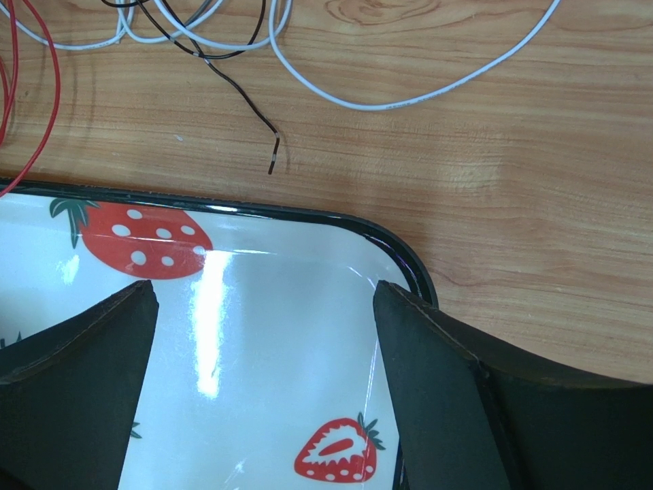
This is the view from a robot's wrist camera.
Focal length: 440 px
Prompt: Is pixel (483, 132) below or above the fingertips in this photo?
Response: Above.

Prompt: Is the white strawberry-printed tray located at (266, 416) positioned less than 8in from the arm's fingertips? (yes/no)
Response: Yes.

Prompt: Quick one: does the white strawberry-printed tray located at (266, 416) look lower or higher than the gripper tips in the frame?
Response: Lower.

